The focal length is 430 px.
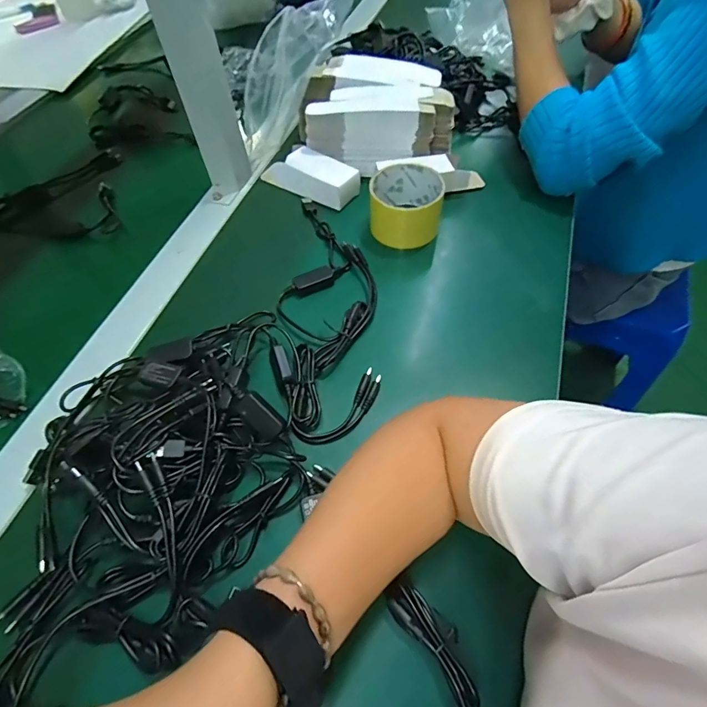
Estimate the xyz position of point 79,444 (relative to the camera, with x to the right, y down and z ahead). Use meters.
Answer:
(-0.220, 0.073, 0.348)

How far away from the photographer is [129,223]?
0.68m

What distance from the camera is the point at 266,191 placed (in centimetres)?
57.0

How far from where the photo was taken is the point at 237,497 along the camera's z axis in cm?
34.7

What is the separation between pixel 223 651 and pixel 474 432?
182mm

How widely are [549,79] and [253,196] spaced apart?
1.255 ft

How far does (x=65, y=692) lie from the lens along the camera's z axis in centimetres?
28.1

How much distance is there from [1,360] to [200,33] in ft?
1.23

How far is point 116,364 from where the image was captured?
40.5 cm

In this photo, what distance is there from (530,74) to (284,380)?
0.48 meters

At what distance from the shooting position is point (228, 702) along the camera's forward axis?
16.6cm

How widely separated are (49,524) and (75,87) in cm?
76.6

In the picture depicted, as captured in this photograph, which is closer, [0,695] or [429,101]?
[0,695]

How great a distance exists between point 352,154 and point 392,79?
0.393 feet

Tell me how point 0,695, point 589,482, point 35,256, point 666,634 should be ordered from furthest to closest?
point 35,256, point 0,695, point 589,482, point 666,634

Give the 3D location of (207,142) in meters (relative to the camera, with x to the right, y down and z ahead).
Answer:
(-0.176, -0.254, 0.521)

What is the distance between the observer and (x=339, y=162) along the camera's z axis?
0.54 m

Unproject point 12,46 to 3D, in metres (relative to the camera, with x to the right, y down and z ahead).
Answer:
(-0.687, -0.617, 0.871)

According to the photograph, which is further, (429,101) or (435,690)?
(429,101)

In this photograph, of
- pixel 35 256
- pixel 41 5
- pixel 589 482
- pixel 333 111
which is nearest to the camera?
pixel 589 482

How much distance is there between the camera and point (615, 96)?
0.44 meters

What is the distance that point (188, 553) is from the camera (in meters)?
0.30

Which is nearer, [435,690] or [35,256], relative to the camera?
[435,690]
